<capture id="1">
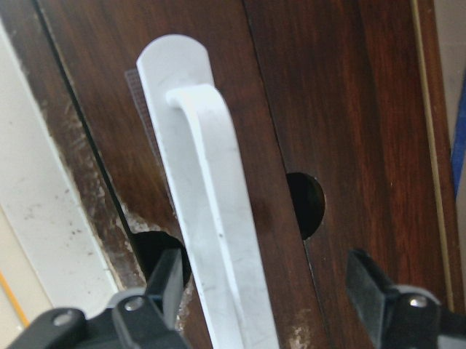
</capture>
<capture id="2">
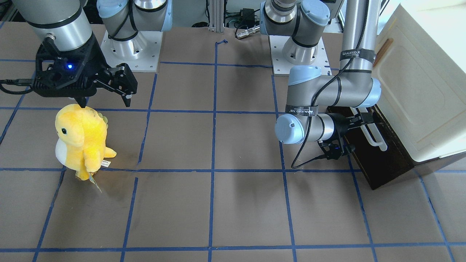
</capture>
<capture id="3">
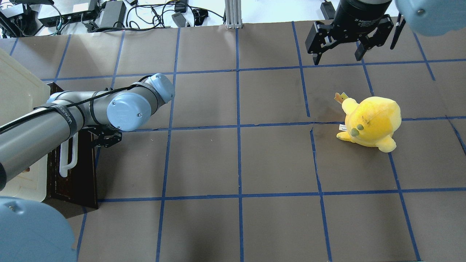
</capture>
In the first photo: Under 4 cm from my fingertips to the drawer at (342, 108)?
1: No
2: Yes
1
